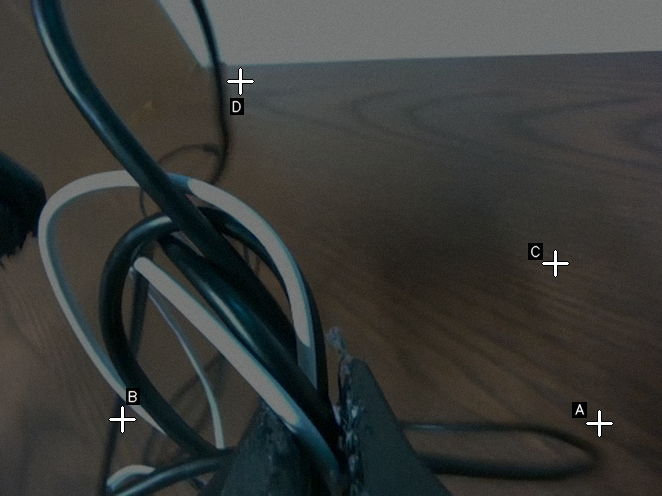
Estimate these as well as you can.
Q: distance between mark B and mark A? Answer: Roughly 333 millimeters in a straight line.
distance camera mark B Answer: It's about 354 millimeters away.
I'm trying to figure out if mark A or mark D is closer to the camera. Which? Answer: It's mark A.
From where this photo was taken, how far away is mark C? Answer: I'd say 294 millimeters.
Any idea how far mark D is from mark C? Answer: ~614 millimeters
